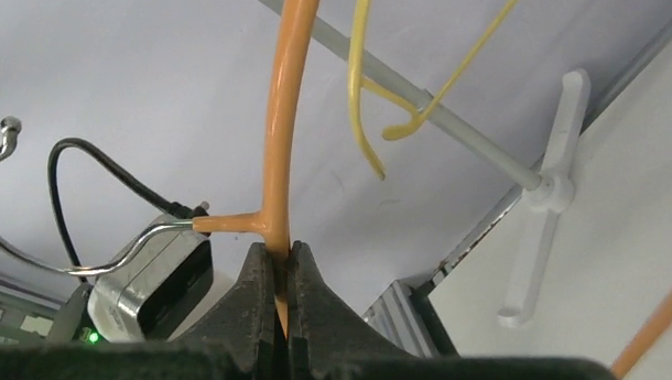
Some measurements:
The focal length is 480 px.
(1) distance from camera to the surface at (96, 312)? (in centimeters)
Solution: 23.2 cm, roughly.
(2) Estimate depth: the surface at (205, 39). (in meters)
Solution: Around 0.582 m.
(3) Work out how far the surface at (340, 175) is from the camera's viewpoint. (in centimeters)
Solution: Roughly 72.5 cm.
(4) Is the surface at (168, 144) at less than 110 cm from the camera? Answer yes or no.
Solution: Yes.
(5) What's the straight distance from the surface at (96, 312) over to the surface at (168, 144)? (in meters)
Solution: I'd say 0.444 m.
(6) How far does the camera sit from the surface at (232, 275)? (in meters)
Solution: 0.779 m, roughly.
